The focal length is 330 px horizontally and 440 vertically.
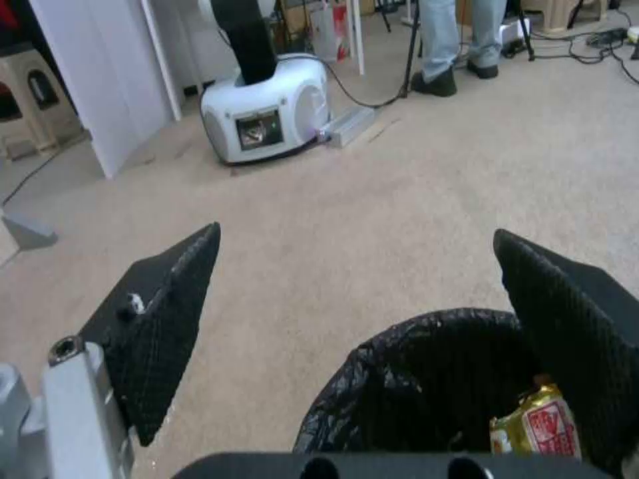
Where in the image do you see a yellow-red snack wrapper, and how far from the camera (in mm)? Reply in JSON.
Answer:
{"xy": [539, 426], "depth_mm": 241}

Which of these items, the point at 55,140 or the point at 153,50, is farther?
the point at 55,140

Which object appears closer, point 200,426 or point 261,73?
point 200,426

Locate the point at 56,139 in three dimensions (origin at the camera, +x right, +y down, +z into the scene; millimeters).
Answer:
(-1697, -502, 2094)

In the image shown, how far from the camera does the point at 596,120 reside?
1.006 m

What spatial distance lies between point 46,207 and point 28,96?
3.292ft

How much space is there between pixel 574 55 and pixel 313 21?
1.456m

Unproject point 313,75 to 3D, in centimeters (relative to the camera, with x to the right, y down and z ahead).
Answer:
(-1.4, -46.7, 121.0)

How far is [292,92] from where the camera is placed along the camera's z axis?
45.49 inches

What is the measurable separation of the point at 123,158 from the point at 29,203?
430 mm

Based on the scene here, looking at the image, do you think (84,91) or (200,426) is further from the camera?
(84,91)

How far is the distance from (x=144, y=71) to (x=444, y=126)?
1.575 m

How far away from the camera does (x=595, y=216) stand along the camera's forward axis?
2.343ft

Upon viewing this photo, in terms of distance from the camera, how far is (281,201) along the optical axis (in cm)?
103.5

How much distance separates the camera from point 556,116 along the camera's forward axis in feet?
3.520

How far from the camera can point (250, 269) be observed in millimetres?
834

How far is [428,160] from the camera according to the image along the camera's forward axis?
1033mm

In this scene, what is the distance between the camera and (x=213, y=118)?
121.1cm

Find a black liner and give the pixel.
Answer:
(413, 372)
